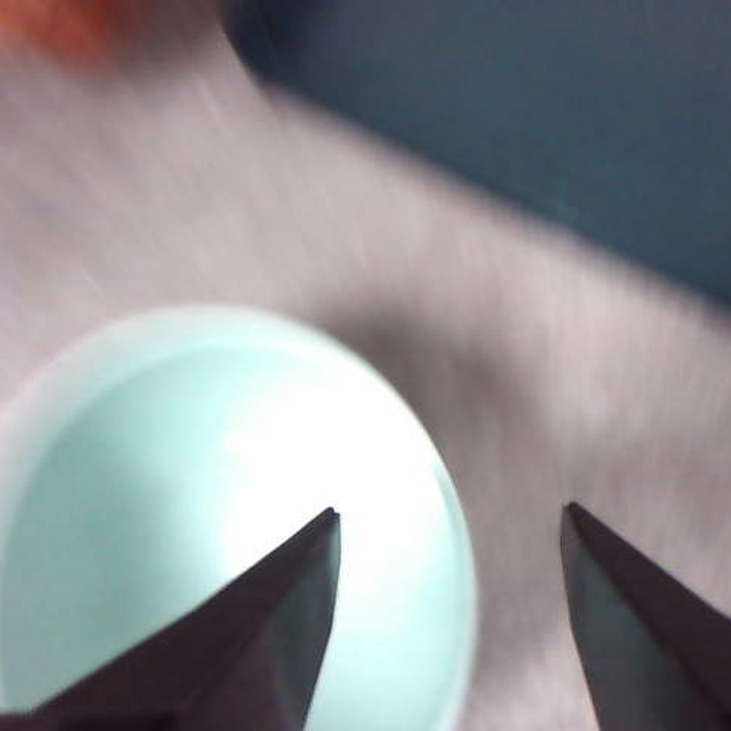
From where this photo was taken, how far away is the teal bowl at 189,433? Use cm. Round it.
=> 19 cm
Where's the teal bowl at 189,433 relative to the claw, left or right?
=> left
